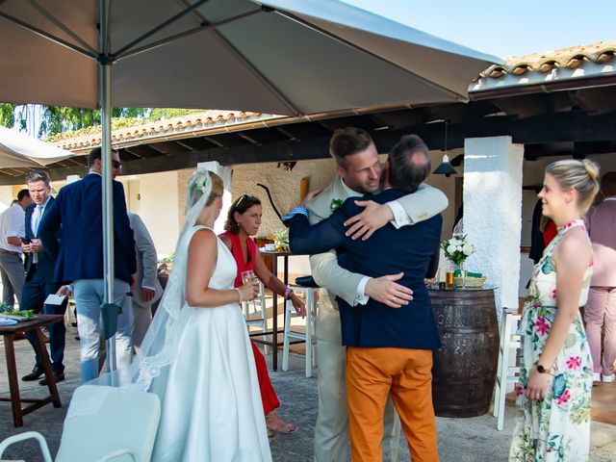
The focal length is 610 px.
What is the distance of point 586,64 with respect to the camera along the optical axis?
4262mm

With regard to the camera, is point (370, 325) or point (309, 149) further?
point (309, 149)

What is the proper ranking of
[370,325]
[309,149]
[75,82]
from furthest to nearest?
[309,149]
[75,82]
[370,325]

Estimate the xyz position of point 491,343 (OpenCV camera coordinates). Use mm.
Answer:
(1312, 802, 4352)

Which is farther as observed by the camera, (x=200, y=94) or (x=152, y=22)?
(x=200, y=94)

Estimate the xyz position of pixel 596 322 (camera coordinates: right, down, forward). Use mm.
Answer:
(2564, 818, 5410)

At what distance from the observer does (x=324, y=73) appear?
3482 millimetres

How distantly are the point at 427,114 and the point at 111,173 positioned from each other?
12.1 feet

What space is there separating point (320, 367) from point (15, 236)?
506 centimetres

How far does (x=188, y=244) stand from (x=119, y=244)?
5.00ft

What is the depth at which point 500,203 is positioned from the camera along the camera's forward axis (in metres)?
5.13

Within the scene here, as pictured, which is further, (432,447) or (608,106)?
(608,106)

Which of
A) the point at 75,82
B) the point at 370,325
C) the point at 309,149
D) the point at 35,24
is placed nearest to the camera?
the point at 370,325

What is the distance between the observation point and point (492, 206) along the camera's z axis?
5168mm

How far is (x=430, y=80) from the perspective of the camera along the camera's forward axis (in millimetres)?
2990

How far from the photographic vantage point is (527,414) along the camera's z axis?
8.81ft

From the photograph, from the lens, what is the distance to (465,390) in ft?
14.2

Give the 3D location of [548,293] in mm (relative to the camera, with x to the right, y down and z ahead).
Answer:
(1000, 258, 2531)

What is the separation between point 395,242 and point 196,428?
1224 mm

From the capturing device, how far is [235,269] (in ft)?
10.0

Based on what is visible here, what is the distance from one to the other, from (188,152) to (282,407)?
19.4ft

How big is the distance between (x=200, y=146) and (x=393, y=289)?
24.4ft

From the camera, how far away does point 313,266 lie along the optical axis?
2.62 meters
